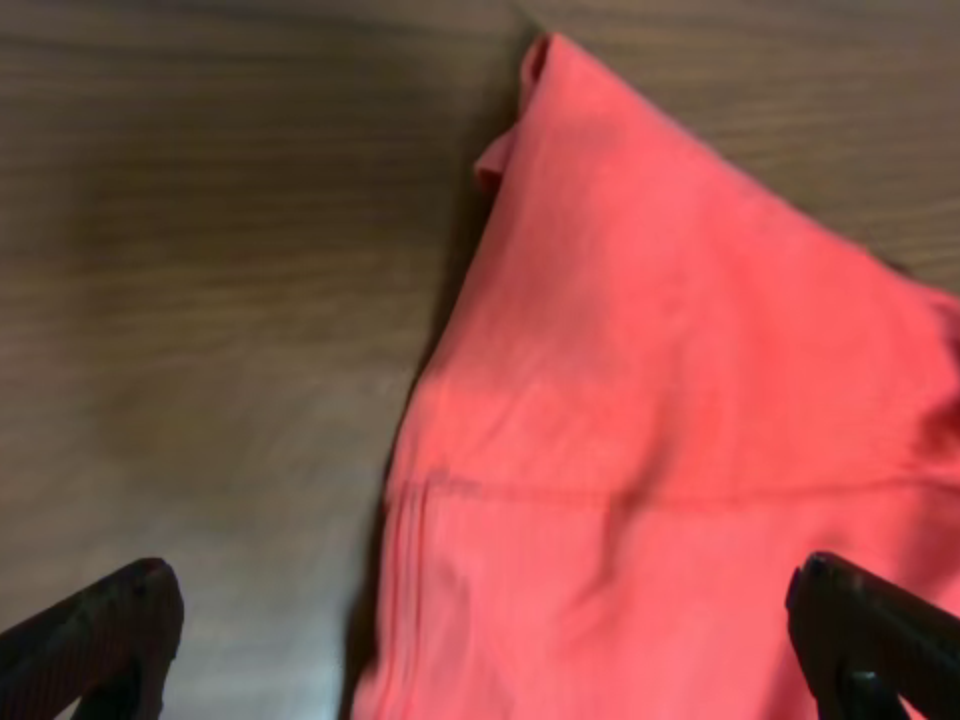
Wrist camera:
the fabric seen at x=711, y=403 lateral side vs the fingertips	Right.
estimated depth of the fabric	214 mm.
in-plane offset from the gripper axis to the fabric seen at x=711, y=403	74 mm to the right, 34 mm down.
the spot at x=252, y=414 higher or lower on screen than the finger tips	Higher.
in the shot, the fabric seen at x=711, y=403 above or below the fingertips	Above.
